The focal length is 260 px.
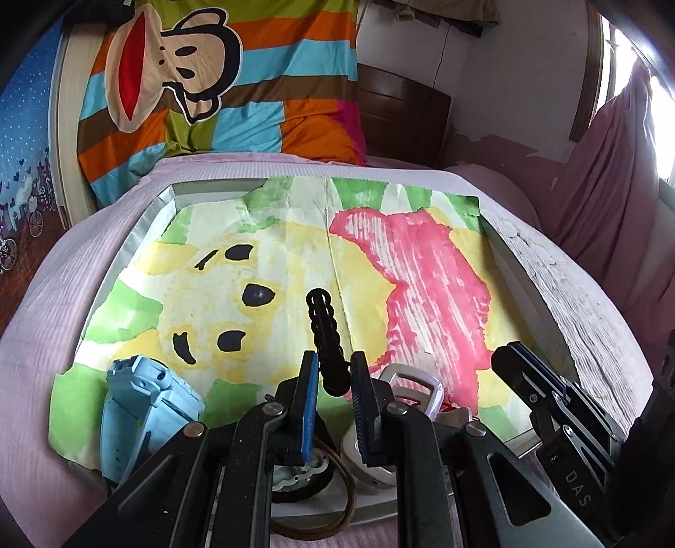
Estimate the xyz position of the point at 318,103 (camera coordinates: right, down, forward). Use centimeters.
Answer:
(-6.6, -85.5, 93.3)

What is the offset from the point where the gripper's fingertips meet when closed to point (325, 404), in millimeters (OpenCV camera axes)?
(-4, 27, 4)

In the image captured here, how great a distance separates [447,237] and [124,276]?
0.292 meters

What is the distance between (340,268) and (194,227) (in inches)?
5.33

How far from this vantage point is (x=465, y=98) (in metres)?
1.082

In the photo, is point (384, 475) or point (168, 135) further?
point (168, 135)

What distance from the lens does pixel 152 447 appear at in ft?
0.209

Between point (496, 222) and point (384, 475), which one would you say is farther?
point (496, 222)

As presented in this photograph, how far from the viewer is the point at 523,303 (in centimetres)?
20.9

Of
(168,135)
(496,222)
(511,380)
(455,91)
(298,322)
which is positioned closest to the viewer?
(511,380)

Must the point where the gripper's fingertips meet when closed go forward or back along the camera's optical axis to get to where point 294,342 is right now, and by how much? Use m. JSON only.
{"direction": "forward", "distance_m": 0.028}

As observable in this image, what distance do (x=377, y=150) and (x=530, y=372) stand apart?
1485 millimetres

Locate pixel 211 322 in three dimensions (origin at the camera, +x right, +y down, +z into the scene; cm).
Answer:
(-7.9, 1.8, 15.4)

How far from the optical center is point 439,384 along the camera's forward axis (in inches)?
4.72

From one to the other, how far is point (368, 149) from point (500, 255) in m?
1.306

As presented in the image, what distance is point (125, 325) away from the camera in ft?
0.421

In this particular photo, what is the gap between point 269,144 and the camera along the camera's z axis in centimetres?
84.6

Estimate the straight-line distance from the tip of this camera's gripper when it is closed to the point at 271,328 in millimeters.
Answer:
51

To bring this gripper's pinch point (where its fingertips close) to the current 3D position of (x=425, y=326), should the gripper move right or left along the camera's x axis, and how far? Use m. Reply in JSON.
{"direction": "right", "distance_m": 0.069}

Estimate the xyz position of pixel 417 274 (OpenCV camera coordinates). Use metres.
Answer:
(0.074, -0.017, 0.220)

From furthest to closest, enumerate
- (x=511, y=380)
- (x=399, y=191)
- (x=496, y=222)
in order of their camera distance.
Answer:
(x=496, y=222) > (x=399, y=191) > (x=511, y=380)

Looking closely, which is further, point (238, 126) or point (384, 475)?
point (238, 126)

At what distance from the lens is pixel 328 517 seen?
87 mm

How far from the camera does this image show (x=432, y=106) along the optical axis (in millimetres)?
1164

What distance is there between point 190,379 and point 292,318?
77mm

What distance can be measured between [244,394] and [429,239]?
0.214m

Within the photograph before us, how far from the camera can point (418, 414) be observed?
74mm
